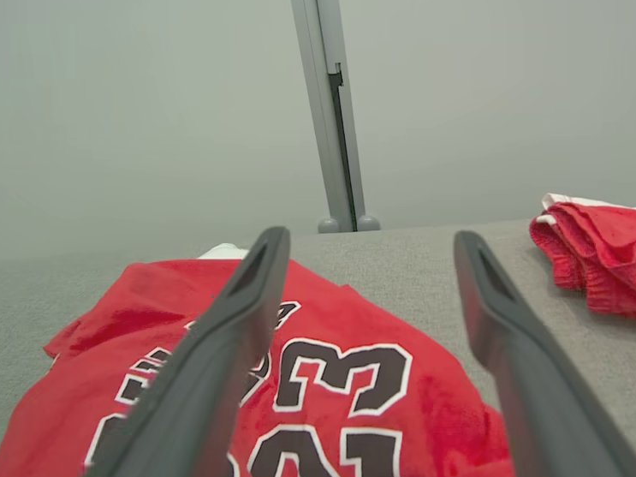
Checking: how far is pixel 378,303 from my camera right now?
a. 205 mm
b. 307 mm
b
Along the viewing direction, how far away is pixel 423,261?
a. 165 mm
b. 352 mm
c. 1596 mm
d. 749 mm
b
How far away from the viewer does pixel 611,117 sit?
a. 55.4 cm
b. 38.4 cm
a
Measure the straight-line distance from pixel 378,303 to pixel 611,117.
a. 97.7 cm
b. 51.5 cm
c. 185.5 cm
b
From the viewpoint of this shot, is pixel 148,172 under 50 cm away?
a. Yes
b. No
b
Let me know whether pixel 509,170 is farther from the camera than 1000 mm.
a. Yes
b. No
b
